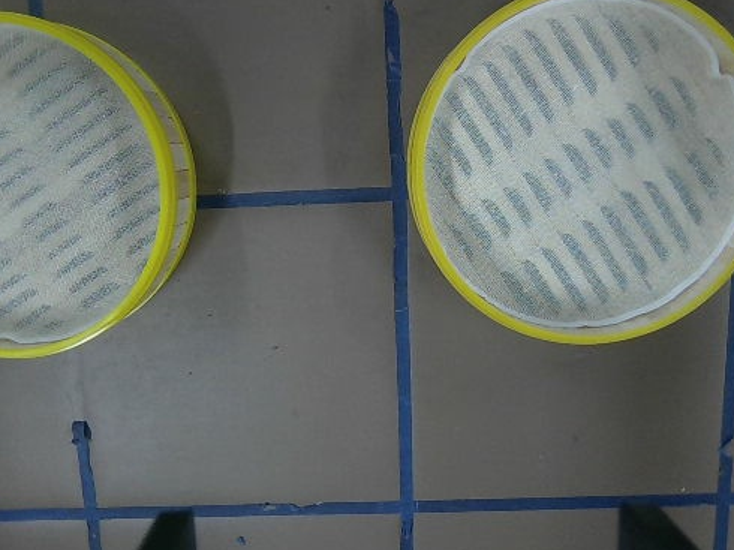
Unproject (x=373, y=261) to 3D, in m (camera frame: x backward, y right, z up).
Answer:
(-0.496, 0.005, 0.010)

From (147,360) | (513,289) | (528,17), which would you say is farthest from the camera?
(147,360)

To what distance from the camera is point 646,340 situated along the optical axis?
0.507 metres

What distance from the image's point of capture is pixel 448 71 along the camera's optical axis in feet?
1.376

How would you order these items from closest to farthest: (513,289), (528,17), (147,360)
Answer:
(528,17), (513,289), (147,360)

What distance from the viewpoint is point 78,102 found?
44.3 centimetres

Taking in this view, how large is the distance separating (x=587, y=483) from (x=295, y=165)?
31.9cm

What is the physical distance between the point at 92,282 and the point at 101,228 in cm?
3.7

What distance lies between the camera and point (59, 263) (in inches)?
18.14

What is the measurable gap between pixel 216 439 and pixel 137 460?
64 millimetres

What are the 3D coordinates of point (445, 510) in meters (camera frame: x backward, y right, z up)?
(-0.529, 0.059, -0.178)

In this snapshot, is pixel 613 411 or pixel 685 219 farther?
pixel 613 411

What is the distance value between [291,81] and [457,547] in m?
0.367

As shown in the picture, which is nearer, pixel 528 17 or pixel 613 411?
pixel 528 17

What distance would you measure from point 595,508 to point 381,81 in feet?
1.155

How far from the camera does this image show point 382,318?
19.83 inches

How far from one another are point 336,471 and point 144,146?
0.893 ft

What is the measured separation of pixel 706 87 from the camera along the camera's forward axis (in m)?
0.449

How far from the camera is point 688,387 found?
1.677 feet

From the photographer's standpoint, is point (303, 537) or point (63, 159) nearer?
point (63, 159)

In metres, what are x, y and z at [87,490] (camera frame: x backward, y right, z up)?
(-0.528, -0.214, -0.166)

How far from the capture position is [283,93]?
0.474m

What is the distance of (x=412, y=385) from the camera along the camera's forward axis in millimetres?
512
